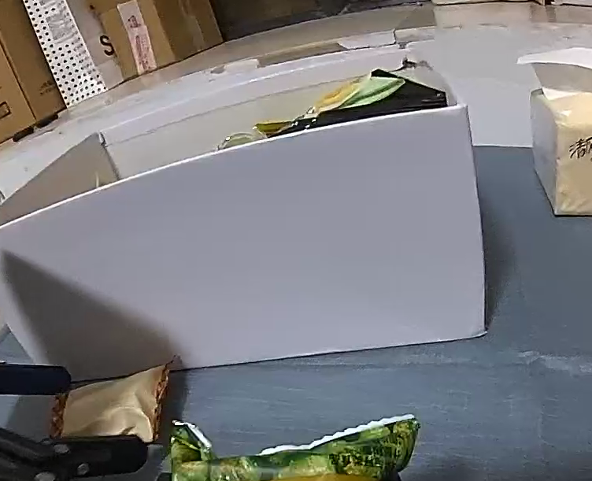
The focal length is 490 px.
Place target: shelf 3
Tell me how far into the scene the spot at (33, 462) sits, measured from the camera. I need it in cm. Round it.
15
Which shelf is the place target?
Shelf 3
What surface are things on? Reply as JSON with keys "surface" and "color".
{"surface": "flat tabletop-like surface", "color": "blue-grey"}
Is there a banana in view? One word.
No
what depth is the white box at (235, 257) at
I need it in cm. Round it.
22
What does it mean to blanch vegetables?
Boil briefly, then cool in ice water
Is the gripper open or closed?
The gripper looks open, with a gap between its dark jaws.
